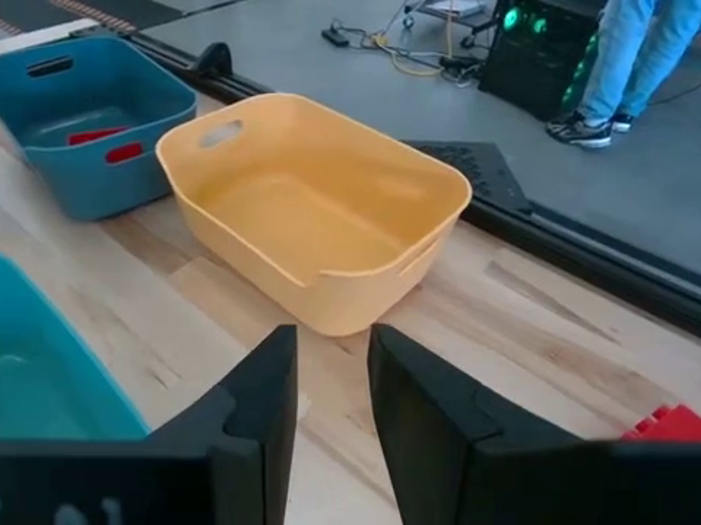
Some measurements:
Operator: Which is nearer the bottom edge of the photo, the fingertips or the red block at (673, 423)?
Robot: the red block at (673, 423)
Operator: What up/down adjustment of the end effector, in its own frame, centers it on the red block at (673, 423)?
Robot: 0.115 m down
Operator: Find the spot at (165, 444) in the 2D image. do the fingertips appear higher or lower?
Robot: higher
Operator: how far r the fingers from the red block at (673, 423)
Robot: 0.257 m
